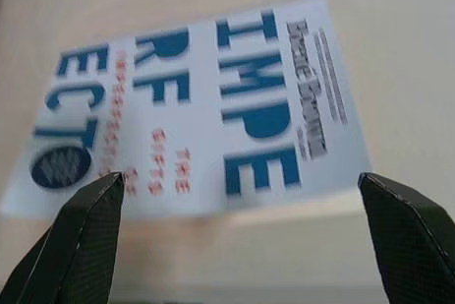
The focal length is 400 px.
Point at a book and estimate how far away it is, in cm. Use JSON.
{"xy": [222, 113], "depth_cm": 26.2}
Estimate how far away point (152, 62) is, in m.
0.28
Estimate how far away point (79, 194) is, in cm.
9.5
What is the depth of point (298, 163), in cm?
24.7
